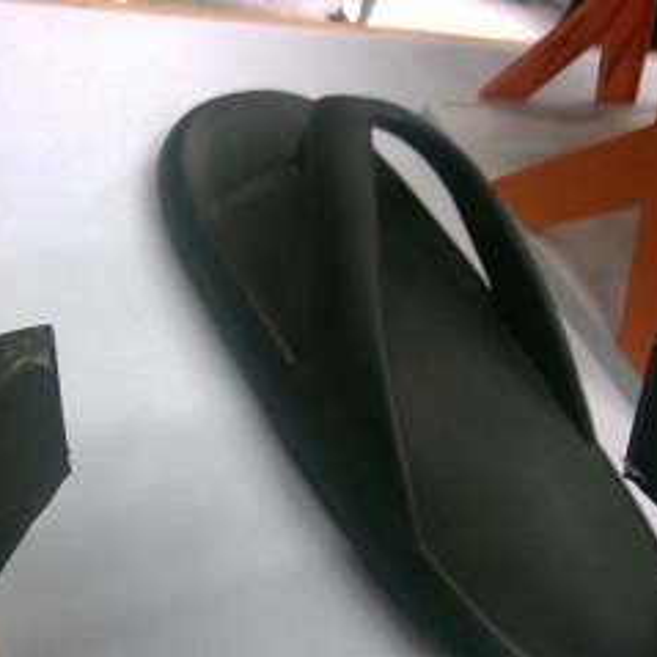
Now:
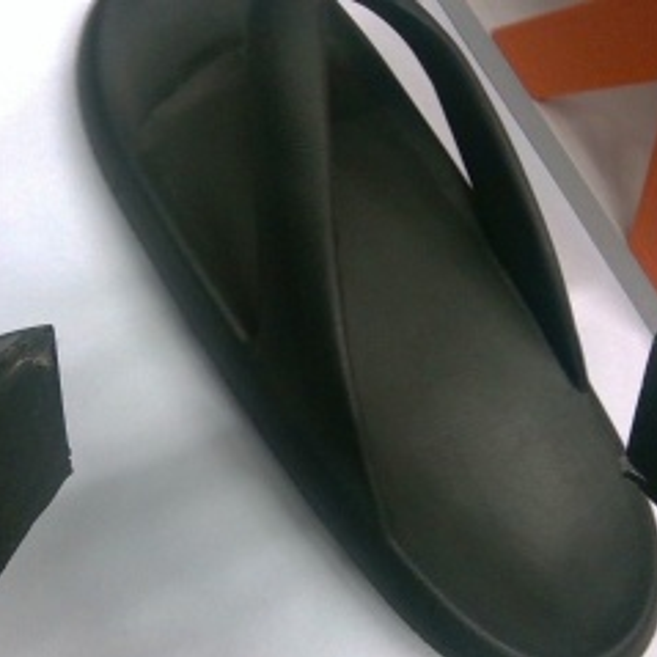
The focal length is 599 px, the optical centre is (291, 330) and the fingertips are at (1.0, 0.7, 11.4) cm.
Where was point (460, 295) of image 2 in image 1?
[478, 357]
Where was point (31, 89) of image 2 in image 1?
[120, 175]
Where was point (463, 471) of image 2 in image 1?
[487, 500]
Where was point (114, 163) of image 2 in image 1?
[186, 228]
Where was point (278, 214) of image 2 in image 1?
[330, 257]
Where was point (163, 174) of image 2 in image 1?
[228, 238]
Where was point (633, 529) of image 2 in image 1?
[652, 571]
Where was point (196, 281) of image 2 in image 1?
[252, 313]
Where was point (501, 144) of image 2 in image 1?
[514, 238]
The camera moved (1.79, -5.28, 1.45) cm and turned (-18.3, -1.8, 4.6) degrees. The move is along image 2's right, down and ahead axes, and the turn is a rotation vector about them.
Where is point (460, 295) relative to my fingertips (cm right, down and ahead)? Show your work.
Same point in image 1: (478, 357)
Lens distortion: small
Without the rotation = (478, 357) rotated by (18.3, 1.8, -4.6) degrees = (501, 144)
Shift in y = 144 - 295 = -151 px
Pixels from centre = 144 - 330 = -186 px
Depth = (focal length · move down - pixels from centre · move ahead) / shift = (599 · (-5.28) - (-186) · 1.45) / (-151) = (-3162.72 - (-269.7)) / (-151) = -2893.02 / (-151) = 19.2 cm
Right of the camera = (x - centre x) · depth / focal length = (460 - 291) · 19.2 / 599 = 5.4 cm
Down from the camera = (y - centre y) · depth / focal length = (295 - 330) · 19.2 / 599 = -1.1 cm
From the fingertips = (right, down, depth) - fingertips = (5.4, -1.1, 19.2) - (1.0, 0.7, 11.4) = (4.4, -1.8, 7.8) cm
Would the fingertips close on that exact spot? no
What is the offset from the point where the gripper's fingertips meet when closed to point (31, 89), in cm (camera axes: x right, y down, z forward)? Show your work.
Same point in image 1: (120, 175)
Lens distortion: small
Without the rotation = (120, 175) rotated by (18.3, 1.8, -4.6) degrees = (95, -36)
Shift in y = -36 - 89 = -125 px
Pixels from centre = -36 - 330 = -366 px
Depth = (focal length · move down - pixels from centre · move ahead) / shift = (599 · (-5.28) - (-366) · 1.45) / (-125) = (-3162.72 - (-530.7)) / (-125) = -2632.02 / (-125) = 21.1 cm
Right of the camera = (x - centre x) · depth / focal length = (31 - 291) · 21.1 / 599 = -9.2 cm
Down from the camera = (y - centre y) · depth / focal length = (89 - 330) · 21.1 / 599 = -8.5 cm
From the fingertips = (right, down, depth) - fingertips = (-9.2, -8.5, 21.1) - (1.0, 0.7, 11.4) = (-10.2, -9.2, 9.7) cm
Would the fingertips close on that exact spot? no
